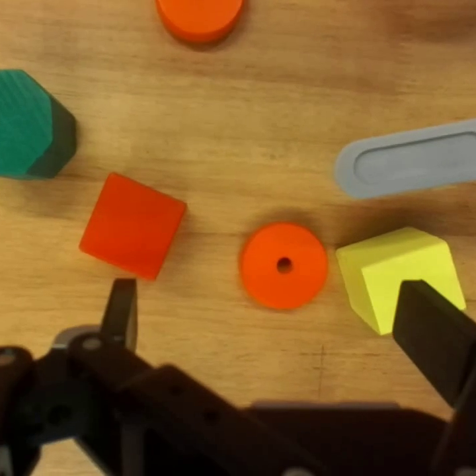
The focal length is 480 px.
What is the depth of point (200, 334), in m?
0.215
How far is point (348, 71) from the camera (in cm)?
20.6
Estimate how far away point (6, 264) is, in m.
0.213
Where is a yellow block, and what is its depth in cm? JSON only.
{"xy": [406, 255], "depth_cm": 18.3}
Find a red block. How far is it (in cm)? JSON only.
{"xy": [135, 217], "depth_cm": 18.2}
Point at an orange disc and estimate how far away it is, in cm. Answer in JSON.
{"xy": [282, 256], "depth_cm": 20.1}
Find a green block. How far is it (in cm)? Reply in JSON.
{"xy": [12, 124], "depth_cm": 17.1}
